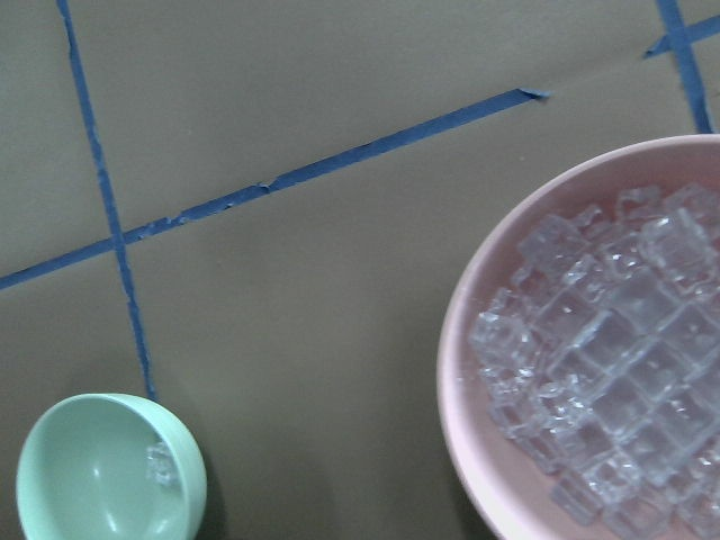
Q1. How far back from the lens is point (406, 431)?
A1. 341 mm

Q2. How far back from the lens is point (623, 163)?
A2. 222 mm

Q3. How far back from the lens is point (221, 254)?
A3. 378 mm

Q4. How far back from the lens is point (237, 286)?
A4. 374 mm

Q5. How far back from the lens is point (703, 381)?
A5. 241 mm

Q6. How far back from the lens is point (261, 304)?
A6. 369 mm

